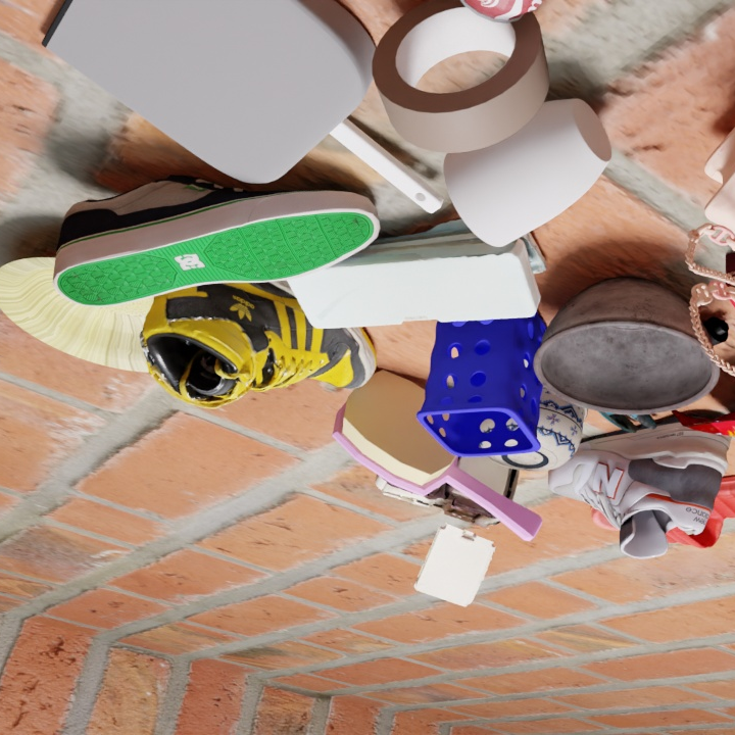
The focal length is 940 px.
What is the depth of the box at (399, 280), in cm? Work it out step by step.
Edge pixels: (286, 280), (544, 267)
Physical size across the line of sight: about 20.1 cm
Size in pixels = sqrt((544 - 286)^2 + (280 - 267)^2) = 258 px
Distance from the camera = focal length * physical size / size in pixels = 940 * 20.1 / 258 = 73.2 cm
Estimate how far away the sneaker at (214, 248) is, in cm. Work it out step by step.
Edge pixels: (53, 259), (375, 209)
Physical size across the line of sight: about 24.0 cm
Size in pixels = sqrt((375 - 53)^2 + (259 - 209)^2) = 326 px
Distance from the camera = focal length * physical size / size in pixels = 940 * 24.0 / 326 = 69.2 cm
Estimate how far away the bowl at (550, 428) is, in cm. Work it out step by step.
Edge pixels: (571, 404), (518, 469)
Physical size across the line of sight: about 8.4 cm
Size in pixels = sqrt((571 - 518)^2 + (469 - 404)^2) = 84 px
Distance from the camera = focal length * physical size / size in pixels = 940 * 8.4 / 84 = 94.0 cm
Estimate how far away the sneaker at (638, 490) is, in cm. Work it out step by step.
Edge pixels: (548, 483), (721, 483)
Physical size across the line of sight: about 18.0 cm
Size in pixels = 721 - 548 = 173 px
Distance from the camera = focal length * physical size / size in pixels = 940 * 18.0 / 173 = 97.8 cm
